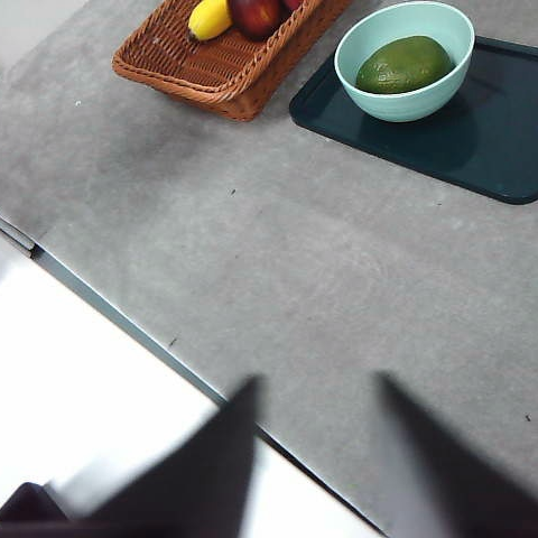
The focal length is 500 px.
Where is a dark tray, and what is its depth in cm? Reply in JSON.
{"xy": [502, 140], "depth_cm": 42.8}
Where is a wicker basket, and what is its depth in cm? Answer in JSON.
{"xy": [225, 61], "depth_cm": 57.8}
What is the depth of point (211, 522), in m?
0.088
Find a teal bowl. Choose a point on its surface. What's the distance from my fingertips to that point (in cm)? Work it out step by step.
Where the fingertips would meet: at (320, 388), depth ≈ 12.3 cm
Teal bowl: at (439, 21), depth ≈ 44.9 cm
Forward = object depth − fingertip depth = 44.9 − 12.3 = 32.6 cm
Right of the fingertips ≈ 10.9 cm
Down from the fingertips ≈ -24.7 cm
Distance = √(forward² + right² + down²) = √(32.6² + 10.9² + (-24.7)²) = 42.3 cm
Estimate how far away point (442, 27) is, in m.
0.451
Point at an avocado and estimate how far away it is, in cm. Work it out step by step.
Position in the image: (413, 62)
Edge pixels: (357, 81), (445, 51)
Size in the image = √((445 − 357)² + (81 − 51)²) = 93 px
Physical size ≈ 7.8 cm
Distance = focal length × physical size ÷ size in the image = 500 × 7.8 ÷ 93 = 41.9 cm
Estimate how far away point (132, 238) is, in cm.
49.2
